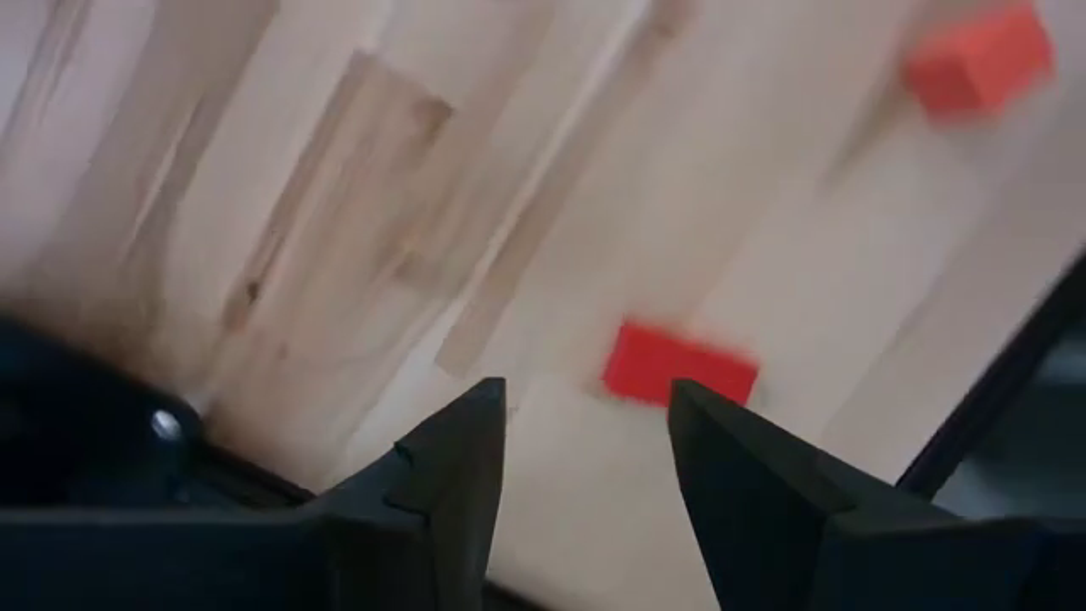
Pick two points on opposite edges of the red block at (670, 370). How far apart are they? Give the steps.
True size ≈ 6.8 cm
Edges: (610, 351), (749, 396)
Size in the image = √((749 - 610)² + (396 - 351)²) = 146 px
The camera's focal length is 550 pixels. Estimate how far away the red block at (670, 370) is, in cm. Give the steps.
Distance from the camera = focal length × true size / size in the image = 550 × 6.8 / 146 = 25.6 cm
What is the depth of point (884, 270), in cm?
25.0
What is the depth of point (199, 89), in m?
0.208
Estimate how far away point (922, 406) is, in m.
0.269
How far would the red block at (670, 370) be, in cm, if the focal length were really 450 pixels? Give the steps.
Distance from the camera = focal length × true size / size in the image = 450 × 6.8 / 146 = 21.0 cm
